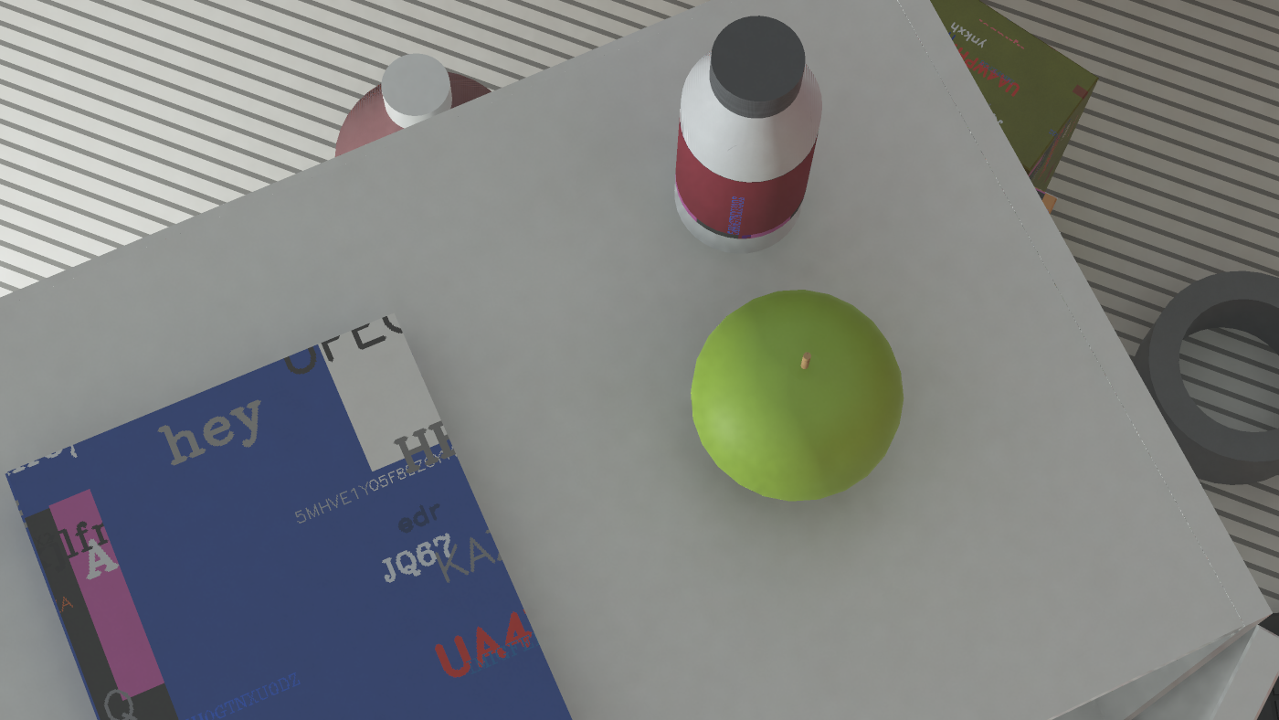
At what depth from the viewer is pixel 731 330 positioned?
766 millimetres

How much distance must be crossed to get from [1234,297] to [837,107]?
48.9 cm

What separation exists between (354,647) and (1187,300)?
25.51 inches

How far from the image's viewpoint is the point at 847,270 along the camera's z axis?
32.75 inches

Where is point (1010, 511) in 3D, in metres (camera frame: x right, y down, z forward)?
(0.129, 0.053, 0.805)

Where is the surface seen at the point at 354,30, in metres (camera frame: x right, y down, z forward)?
(-0.168, -0.194, 1.361)

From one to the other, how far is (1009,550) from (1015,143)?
0.414m

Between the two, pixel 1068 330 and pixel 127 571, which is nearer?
pixel 127 571

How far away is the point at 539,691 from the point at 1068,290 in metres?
0.240

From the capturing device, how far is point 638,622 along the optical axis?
2.594ft

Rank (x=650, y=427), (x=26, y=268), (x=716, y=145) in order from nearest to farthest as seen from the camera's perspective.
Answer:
(x=716, y=145)
(x=650, y=427)
(x=26, y=268)

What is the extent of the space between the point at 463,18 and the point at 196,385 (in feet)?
1.939

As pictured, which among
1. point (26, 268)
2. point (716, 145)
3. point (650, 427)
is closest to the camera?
point (716, 145)

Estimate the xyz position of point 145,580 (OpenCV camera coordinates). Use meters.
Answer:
(-0.165, 0.074, 0.773)

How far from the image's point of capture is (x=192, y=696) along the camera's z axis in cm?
76.1

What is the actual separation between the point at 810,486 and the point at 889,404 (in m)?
0.037

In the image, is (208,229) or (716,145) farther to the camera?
(208,229)

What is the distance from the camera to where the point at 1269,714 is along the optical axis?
48.25 inches

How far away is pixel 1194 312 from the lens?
1.263 meters

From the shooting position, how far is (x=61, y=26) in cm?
136.0

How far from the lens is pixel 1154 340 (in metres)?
1.257

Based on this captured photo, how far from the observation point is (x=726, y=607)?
79.3cm

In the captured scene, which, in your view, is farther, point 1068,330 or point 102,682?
point 1068,330
